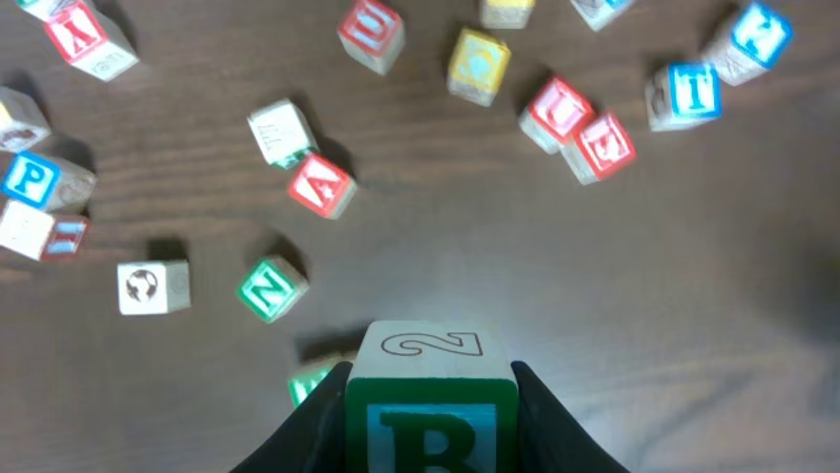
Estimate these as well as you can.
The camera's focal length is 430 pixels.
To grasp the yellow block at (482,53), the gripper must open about 3.3cm.
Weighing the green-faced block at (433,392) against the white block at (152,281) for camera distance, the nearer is the green-faced block.
